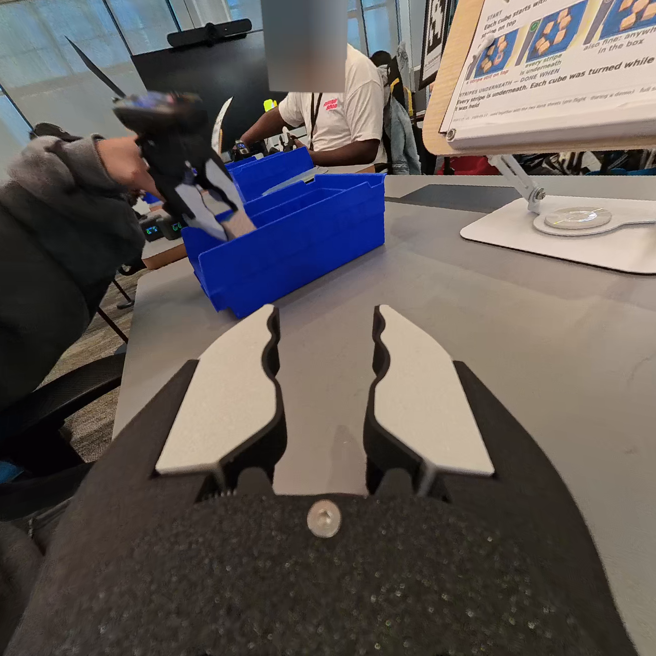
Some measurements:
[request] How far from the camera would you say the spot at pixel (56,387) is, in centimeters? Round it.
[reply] 39 centimeters or so.
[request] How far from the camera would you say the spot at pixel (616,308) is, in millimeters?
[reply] The spot at pixel (616,308) sits about 231 millimeters away.
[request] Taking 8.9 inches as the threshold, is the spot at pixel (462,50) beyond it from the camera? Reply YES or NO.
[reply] YES
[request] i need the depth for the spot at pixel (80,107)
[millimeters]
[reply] 3537 millimeters from the camera.
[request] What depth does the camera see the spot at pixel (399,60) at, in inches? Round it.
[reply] Roughly 44 inches from the viewpoint.
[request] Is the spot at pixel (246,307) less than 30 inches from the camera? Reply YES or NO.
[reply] YES
